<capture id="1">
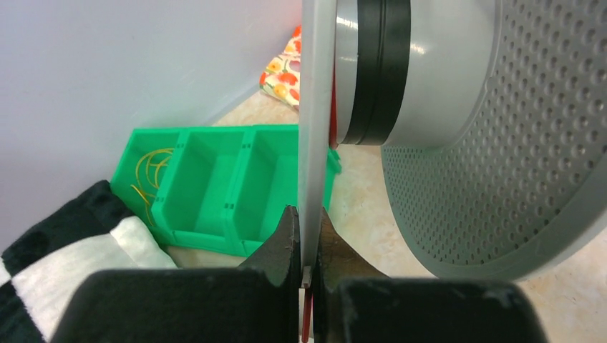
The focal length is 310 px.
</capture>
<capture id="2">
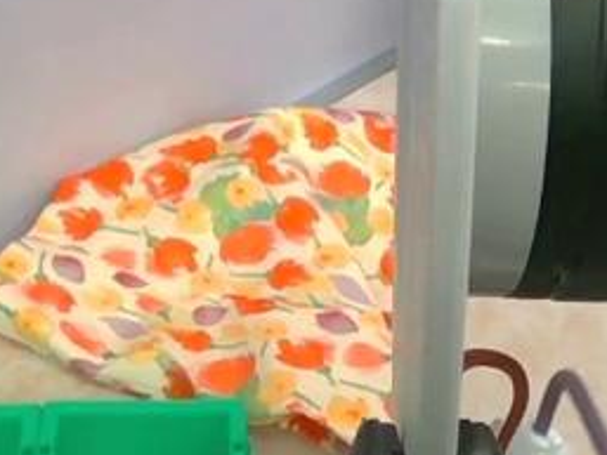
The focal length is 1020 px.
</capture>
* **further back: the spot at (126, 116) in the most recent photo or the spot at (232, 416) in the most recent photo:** the spot at (126, 116) in the most recent photo
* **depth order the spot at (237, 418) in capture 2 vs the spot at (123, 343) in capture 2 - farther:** the spot at (123, 343) in capture 2
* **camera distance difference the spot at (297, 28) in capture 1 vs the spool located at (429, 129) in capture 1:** 457 millimeters
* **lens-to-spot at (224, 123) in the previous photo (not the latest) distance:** 582 millimeters
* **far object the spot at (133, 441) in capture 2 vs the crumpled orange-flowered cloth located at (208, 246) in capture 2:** the crumpled orange-flowered cloth located at (208, 246) in capture 2
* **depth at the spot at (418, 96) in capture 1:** 114 millimeters
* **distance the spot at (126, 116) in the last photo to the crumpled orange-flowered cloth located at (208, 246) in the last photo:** 136 millimeters
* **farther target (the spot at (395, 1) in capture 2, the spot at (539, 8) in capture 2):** the spot at (395, 1) in capture 2
